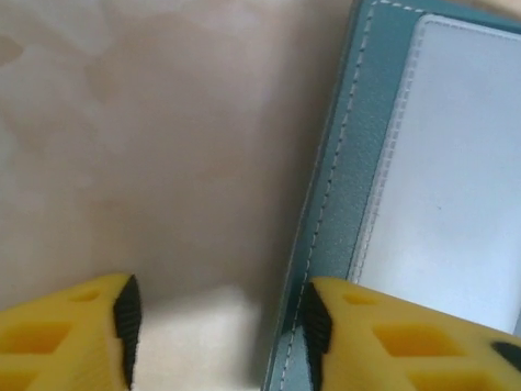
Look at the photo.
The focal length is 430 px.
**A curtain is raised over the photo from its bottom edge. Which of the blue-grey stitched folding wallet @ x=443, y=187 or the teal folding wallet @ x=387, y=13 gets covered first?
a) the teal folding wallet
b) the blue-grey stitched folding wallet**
b

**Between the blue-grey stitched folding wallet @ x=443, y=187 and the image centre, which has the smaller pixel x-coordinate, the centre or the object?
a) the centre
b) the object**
a

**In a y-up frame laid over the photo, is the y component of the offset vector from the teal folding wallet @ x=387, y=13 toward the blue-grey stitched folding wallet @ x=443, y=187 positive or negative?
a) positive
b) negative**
b

